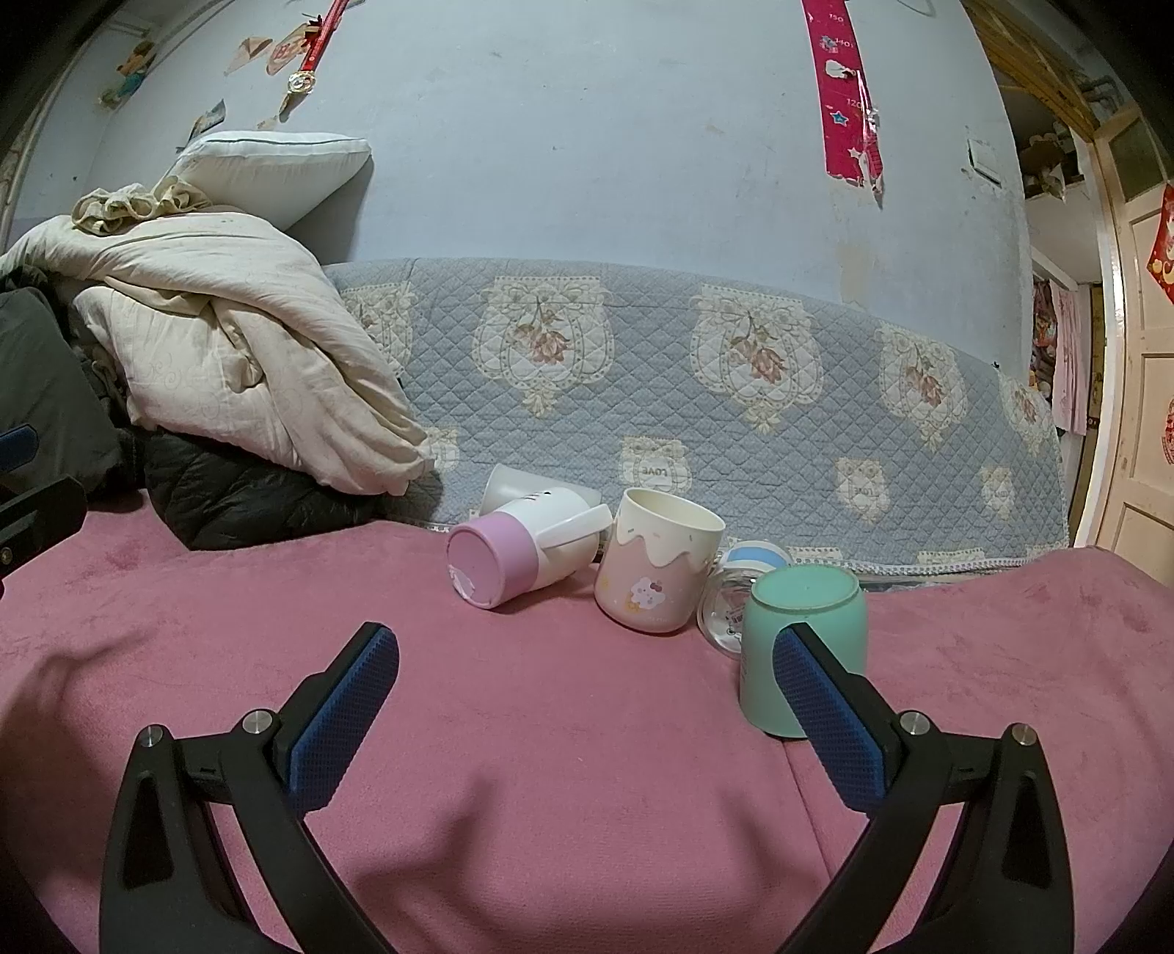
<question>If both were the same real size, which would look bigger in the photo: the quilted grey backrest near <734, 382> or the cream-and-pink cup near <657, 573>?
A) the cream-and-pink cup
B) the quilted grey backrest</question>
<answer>A</answer>
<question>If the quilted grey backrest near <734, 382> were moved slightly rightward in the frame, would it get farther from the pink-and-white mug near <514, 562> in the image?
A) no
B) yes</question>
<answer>B</answer>
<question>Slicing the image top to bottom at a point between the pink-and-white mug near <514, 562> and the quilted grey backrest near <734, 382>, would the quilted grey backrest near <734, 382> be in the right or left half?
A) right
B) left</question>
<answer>A</answer>
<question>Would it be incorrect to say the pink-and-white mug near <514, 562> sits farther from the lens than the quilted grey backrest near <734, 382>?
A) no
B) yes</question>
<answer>B</answer>
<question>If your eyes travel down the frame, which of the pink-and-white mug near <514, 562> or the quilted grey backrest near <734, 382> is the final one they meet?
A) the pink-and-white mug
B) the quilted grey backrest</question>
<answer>A</answer>
